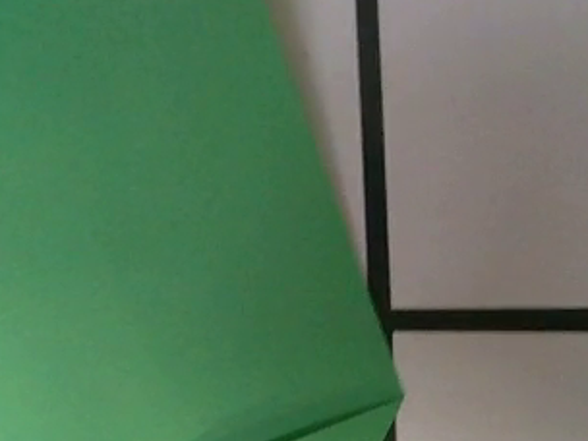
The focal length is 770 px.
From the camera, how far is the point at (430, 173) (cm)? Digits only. 13.0
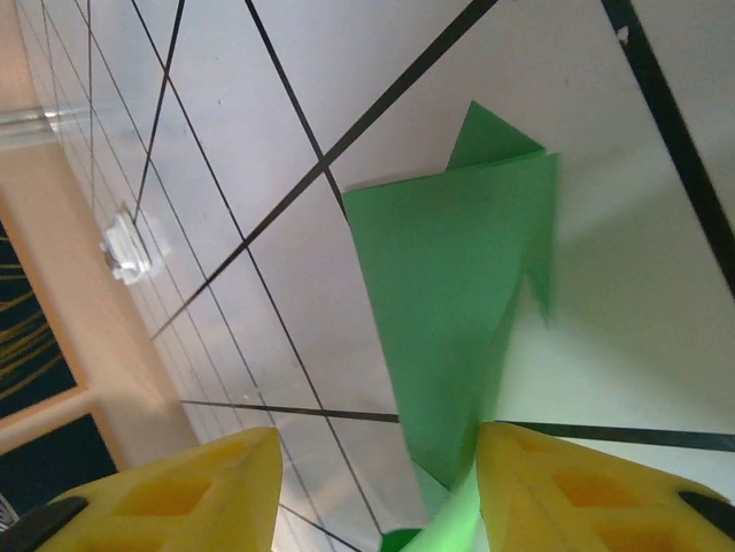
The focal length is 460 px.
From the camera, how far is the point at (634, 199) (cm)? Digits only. 8.4
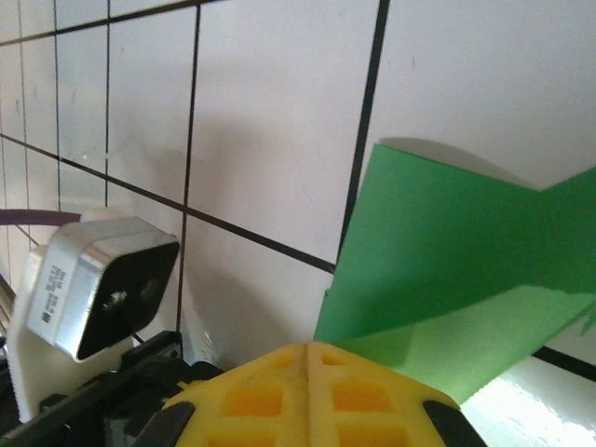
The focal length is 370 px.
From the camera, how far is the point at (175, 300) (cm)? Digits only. 21.0
